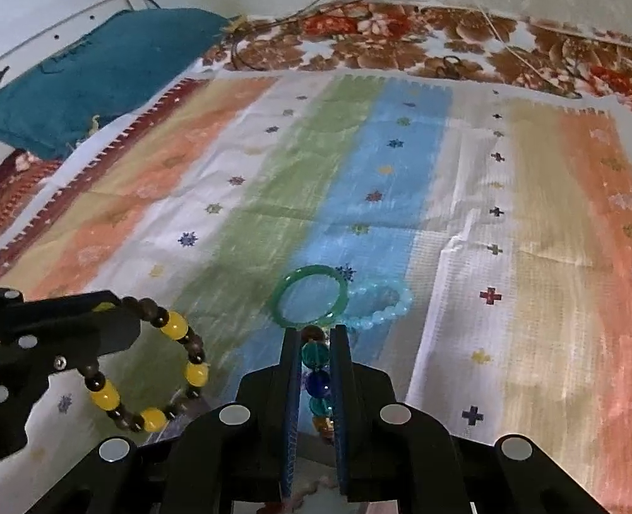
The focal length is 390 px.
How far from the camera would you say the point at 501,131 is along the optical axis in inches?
19.65

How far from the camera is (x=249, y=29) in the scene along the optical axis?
0.90 m

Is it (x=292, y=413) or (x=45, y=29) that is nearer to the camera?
(x=292, y=413)

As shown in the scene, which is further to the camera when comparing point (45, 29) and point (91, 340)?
point (45, 29)

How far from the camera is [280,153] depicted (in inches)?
20.82

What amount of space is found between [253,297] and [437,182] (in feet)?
0.82

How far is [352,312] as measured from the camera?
13.34 inches

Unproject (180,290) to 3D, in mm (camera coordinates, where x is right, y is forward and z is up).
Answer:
(-137, 377, -35)

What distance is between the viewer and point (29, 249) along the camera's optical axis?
1.524 feet

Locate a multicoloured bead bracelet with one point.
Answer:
(318, 360)

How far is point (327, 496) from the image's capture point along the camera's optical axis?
0.751 ft

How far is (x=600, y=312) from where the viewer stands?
286 mm

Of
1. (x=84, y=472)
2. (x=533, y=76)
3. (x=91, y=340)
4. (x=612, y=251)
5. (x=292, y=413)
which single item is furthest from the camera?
(x=533, y=76)

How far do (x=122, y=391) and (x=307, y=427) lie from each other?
6.69 inches

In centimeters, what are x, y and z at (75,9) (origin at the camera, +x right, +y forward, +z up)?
(-72.6, 82.0, 73.4)

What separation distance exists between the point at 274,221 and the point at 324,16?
711 millimetres

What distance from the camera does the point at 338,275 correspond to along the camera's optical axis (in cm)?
36.8

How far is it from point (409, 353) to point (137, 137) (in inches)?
24.41
